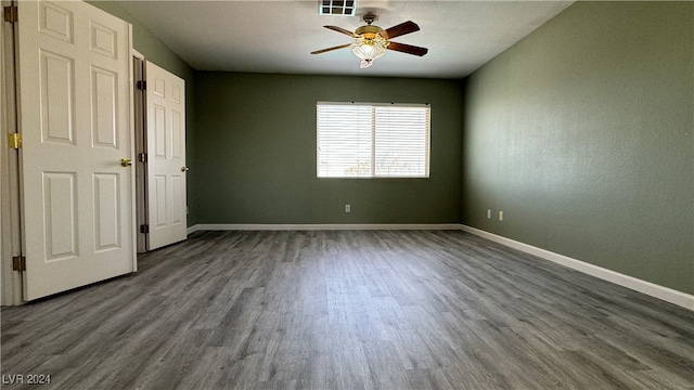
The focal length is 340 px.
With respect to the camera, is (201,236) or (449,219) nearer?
(201,236)

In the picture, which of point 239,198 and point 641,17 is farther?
point 239,198

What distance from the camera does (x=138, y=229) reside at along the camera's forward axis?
12.8 ft

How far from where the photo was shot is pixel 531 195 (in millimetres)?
3998

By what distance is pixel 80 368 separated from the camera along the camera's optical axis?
4.88ft

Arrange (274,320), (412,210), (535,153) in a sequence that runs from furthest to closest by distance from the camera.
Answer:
1. (412,210)
2. (535,153)
3. (274,320)

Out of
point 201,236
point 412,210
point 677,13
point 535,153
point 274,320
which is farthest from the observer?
point 412,210

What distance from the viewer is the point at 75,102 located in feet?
8.22

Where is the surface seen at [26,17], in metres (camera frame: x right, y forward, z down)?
(-2.10, 2.23, -1.16)

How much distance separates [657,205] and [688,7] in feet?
4.50

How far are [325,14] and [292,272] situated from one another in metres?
2.63

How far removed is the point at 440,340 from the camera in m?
1.77

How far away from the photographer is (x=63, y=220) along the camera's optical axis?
2432mm

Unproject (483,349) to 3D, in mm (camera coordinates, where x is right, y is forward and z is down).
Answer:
(672, 1678, 762)

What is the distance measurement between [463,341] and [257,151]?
4.71 m

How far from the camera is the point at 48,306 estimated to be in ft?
7.35

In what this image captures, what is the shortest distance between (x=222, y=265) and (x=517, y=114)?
12.8 ft

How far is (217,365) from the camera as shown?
4.97ft

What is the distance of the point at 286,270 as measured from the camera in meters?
3.17

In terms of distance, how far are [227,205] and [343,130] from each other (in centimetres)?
233

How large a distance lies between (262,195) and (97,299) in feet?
11.3

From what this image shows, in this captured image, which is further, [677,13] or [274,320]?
[677,13]

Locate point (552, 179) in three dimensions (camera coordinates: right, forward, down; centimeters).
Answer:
(220, 365, -17)
